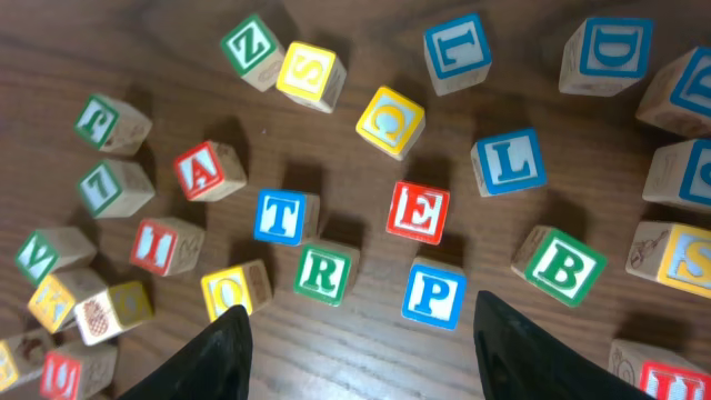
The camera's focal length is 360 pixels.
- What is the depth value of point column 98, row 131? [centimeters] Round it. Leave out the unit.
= 24
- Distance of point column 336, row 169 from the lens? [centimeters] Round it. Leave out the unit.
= 24
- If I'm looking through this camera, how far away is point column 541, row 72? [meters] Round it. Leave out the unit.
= 0.21
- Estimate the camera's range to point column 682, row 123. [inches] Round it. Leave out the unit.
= 7
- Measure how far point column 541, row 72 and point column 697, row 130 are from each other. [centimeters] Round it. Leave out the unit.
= 8
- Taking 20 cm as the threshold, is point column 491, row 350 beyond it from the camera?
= no
